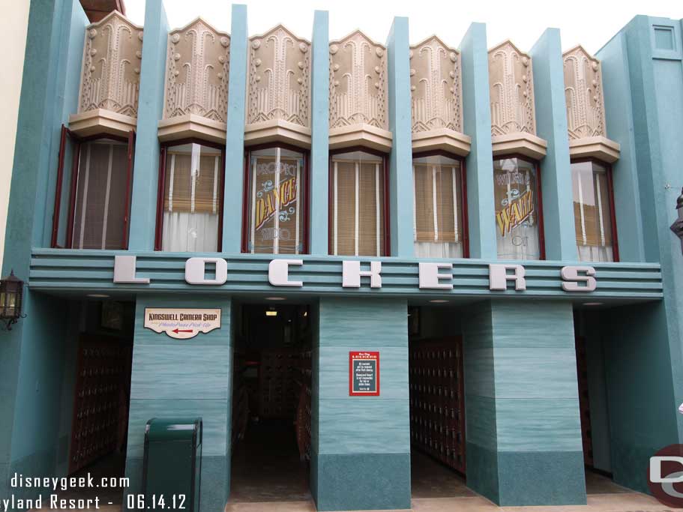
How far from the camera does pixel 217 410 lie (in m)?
9.03

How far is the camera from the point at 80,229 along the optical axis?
32.3 ft

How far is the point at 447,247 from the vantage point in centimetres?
1051

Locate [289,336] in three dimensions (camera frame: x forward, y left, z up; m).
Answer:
(20.48, 1.87, -2.90)

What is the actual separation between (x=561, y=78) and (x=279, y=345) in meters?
13.4

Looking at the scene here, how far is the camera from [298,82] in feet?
34.1

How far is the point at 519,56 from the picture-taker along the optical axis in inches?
437

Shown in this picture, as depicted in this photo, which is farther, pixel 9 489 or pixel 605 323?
pixel 605 323

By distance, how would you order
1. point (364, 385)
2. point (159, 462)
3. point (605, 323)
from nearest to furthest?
1. point (159, 462)
2. point (364, 385)
3. point (605, 323)

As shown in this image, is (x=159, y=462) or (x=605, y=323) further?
(x=605, y=323)

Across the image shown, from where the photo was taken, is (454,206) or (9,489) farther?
(454,206)

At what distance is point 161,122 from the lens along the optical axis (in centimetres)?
974

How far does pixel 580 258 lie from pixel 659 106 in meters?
3.19

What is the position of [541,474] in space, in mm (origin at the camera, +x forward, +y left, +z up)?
(9500, -3339, -3653)

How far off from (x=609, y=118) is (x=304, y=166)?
20.0ft

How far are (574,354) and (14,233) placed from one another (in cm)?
933

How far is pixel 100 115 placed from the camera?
9556mm

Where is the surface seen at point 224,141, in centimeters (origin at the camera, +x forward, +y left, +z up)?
(995, 206, 202)

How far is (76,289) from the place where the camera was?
29.0 ft

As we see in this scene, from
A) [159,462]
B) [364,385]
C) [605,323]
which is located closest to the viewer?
[159,462]

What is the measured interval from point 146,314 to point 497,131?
7.11 metres

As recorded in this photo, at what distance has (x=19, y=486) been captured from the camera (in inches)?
329

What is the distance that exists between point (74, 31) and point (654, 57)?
1065 centimetres
